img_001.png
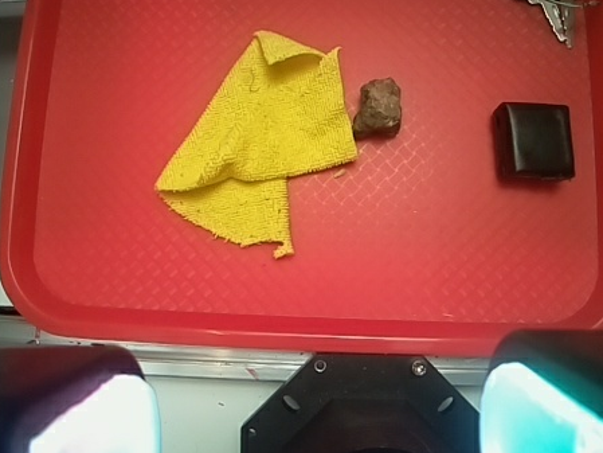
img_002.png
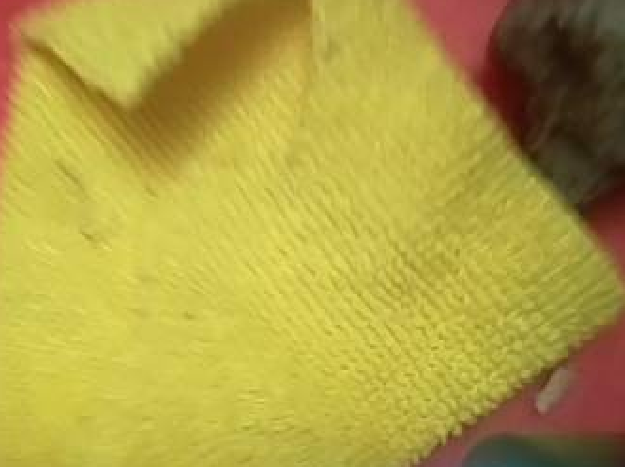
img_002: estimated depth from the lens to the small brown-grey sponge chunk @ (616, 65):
93 mm
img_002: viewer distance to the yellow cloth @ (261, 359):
104 mm
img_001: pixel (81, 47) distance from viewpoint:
311 mm
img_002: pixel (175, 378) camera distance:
102 mm
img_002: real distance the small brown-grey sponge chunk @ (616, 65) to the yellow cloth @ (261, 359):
66 mm
